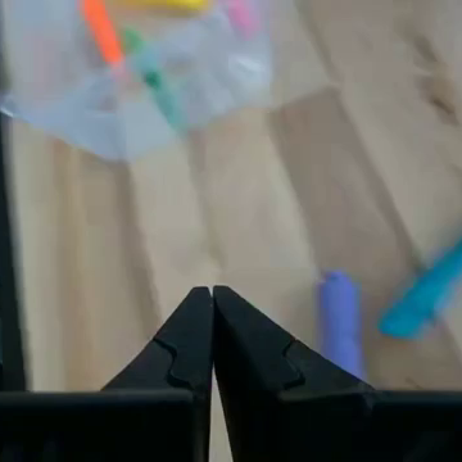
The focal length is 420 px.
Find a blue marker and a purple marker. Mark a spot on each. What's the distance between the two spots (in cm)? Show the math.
Blue marker: at (421, 302), depth ≈ 18.1 cm
Purple marker: at (339, 309), depth ≈ 18.6 cm
Difference across the image ≈ 3.4 cm
Depth difference = 18.6 - 18.1 = 0.5 cm
Total distance = √(difference across the image² + depth difference²) = √(3.4² + 0.5²) = 3.4 cm
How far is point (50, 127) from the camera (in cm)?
21.0
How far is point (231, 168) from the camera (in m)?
0.239
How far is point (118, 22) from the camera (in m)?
0.297
